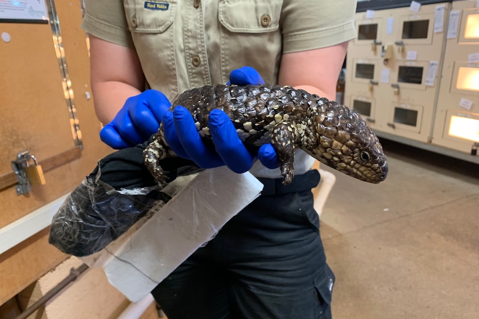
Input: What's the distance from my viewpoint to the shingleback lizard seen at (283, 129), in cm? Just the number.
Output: 65.1
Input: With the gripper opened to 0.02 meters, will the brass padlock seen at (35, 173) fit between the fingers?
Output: Nope
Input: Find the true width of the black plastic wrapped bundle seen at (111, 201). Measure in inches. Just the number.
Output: 3.7
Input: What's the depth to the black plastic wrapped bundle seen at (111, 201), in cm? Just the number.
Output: 74.2
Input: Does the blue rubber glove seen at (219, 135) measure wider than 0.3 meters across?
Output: Nope
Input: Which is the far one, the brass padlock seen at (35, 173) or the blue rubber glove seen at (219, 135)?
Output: brass padlock
